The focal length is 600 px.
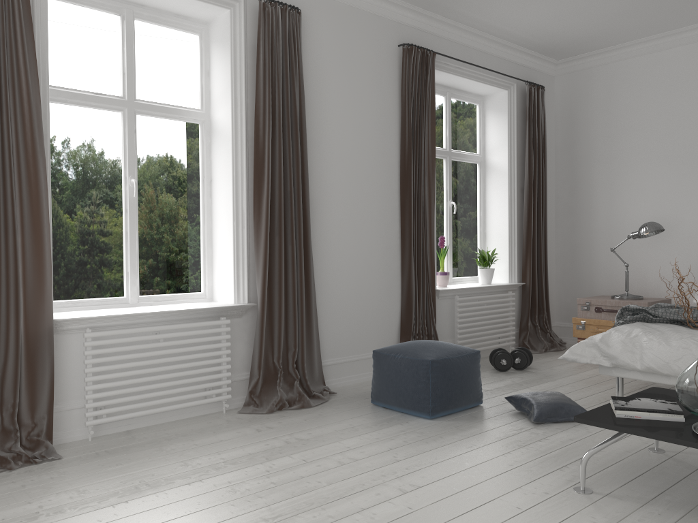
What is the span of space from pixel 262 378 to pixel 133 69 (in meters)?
2.15

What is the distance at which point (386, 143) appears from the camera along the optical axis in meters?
4.88

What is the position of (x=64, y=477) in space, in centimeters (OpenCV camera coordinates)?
(-130, 98, 276)

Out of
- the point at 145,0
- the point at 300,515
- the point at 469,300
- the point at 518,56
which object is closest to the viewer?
the point at 300,515

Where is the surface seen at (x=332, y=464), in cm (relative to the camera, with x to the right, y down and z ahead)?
(-8, 97, 289)

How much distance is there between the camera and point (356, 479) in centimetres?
269

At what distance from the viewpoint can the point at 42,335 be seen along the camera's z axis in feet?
10.0

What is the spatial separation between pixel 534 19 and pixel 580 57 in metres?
1.26

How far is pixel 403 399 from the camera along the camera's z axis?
146 inches

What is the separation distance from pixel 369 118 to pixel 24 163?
2555mm

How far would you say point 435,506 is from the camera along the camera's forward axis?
7.89 feet

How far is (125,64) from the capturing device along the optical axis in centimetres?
380

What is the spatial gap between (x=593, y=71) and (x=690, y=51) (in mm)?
921

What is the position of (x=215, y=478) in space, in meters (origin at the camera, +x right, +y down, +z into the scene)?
(-0.60, 0.98, 2.72)

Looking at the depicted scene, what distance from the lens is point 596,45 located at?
5987 millimetres

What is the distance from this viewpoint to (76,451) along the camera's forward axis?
3.11m

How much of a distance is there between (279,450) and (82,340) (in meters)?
1.26

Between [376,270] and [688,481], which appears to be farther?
[376,270]

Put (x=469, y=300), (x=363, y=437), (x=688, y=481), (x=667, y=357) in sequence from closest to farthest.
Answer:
(x=688, y=481), (x=363, y=437), (x=667, y=357), (x=469, y=300)

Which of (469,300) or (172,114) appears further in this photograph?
(469,300)

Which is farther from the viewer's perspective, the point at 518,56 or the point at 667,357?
the point at 518,56

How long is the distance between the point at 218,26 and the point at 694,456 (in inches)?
149

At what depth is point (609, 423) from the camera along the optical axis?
8.00 ft
